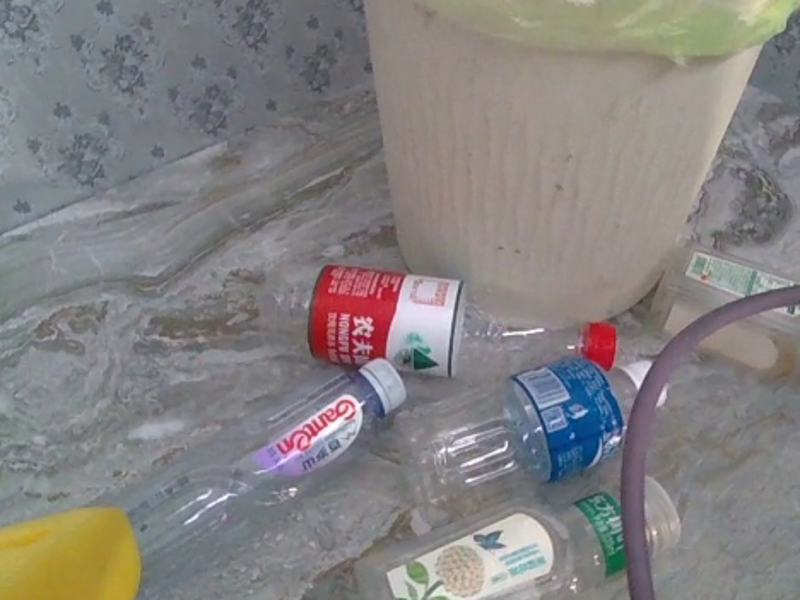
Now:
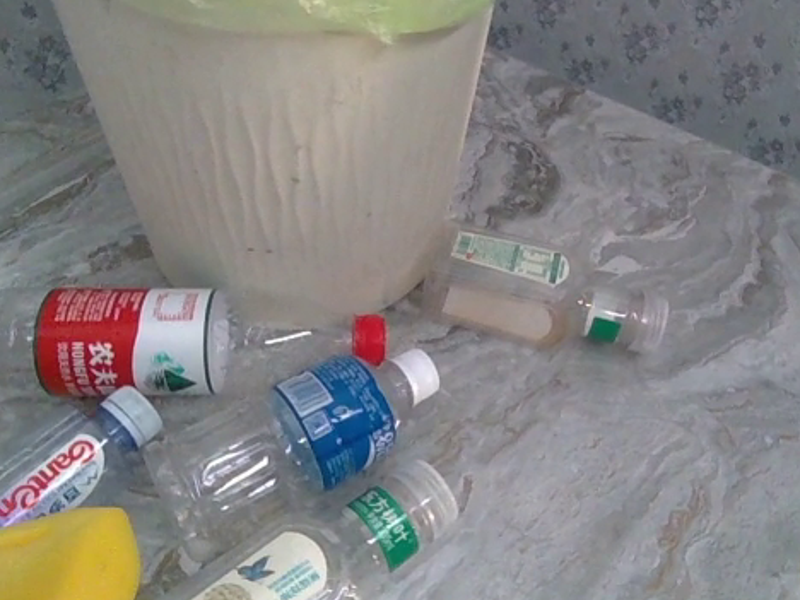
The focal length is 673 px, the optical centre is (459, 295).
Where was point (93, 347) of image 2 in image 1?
[357, 320]
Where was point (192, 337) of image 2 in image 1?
[442, 322]
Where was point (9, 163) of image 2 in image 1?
[281, 153]
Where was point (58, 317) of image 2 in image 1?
[331, 289]
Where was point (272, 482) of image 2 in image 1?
[511, 465]
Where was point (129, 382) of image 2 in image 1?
[381, 355]
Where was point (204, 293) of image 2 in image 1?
[454, 283]
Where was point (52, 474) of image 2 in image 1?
[321, 425]
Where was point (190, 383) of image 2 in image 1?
[433, 364]
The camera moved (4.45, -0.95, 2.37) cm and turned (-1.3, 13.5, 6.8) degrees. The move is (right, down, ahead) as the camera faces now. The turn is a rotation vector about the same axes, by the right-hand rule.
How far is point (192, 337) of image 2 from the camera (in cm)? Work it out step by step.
Same point in image 1: (442, 322)
Lens distortion: small
Without the rotation = (442, 322) rotated by (1.3, -13.5, -6.8) degrees = (282, 319)
Parallax in x = 282 − 192 = 90 px
Pixels from centre = 282 − 459 = -177 px
Depth = (focal length × move right − pixels from centre × move ahead) ÷ parallax = (673 × 4.45 − (-177) × 2.37) ÷ 90 = (2994.85 − (-419.49)) ÷ 90 = 3414.34 ÷ 90 = 37.9 cm
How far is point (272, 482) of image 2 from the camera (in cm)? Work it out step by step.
Same point in image 1: (511, 465)
Lens distortion: small
Without the rotation = (511, 465) rotated by (1.3, -13.5, -6.8) degrees = (371, 452)
Parallax in x = 371 − 272 = 99 px
Pixels from centre = 371 − 459 = -88 px
Depth = (focal length × move right − pixels from centre × move ahead) ÷ parallax = (673 × 4.45 − (-88) × 2.37) ÷ 99 = (2994.85 − (-208.56)) ÷ 99 = 3203.41 ÷ 99 = 32.4 cm
